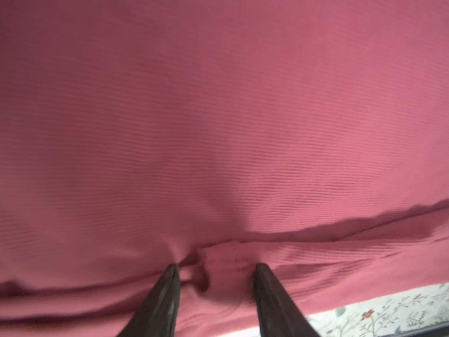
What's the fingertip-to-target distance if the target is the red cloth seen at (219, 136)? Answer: 6.5 cm
